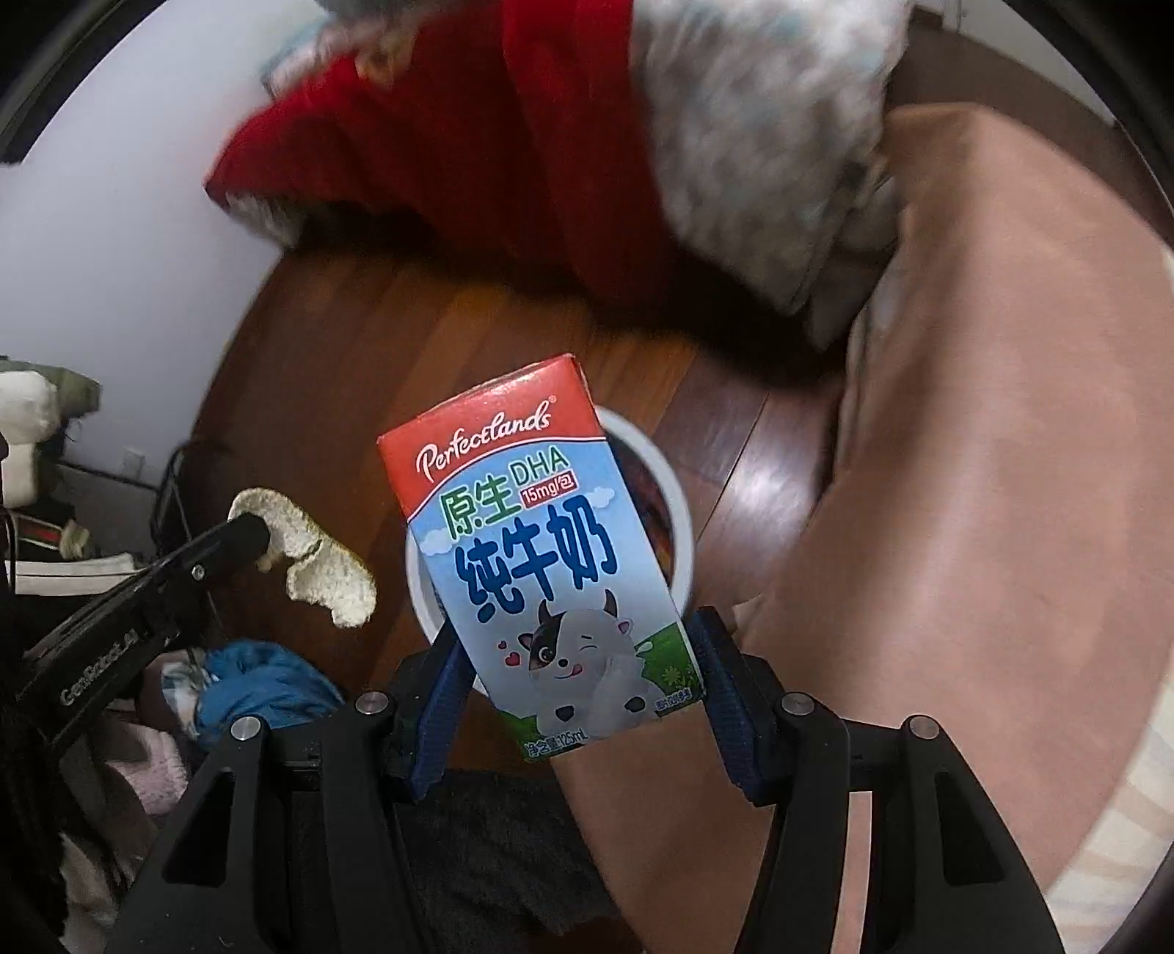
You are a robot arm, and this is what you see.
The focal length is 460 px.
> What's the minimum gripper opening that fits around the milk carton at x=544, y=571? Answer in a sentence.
To grasp the milk carton at x=544, y=571, the gripper must open about 4.6cm.
